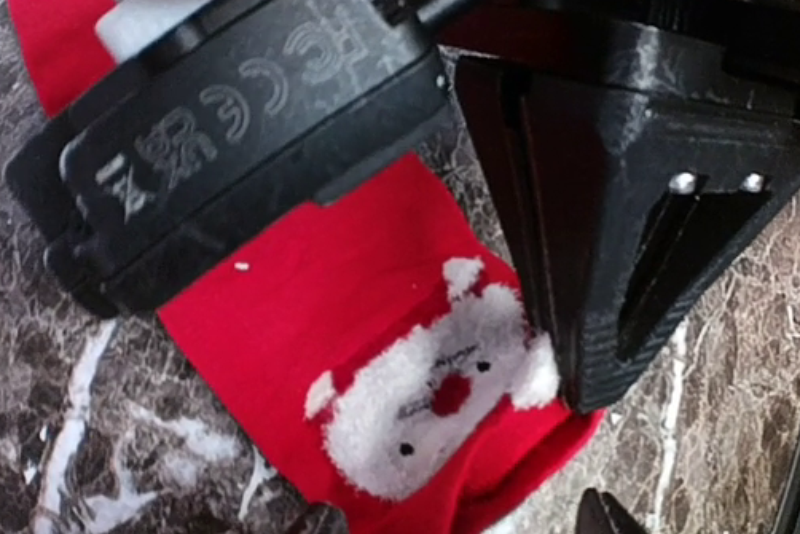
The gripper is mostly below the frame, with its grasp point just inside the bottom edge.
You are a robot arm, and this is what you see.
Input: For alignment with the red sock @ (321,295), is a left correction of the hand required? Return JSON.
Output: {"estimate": true}
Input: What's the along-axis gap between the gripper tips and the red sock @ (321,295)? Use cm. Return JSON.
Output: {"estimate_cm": 4.8}
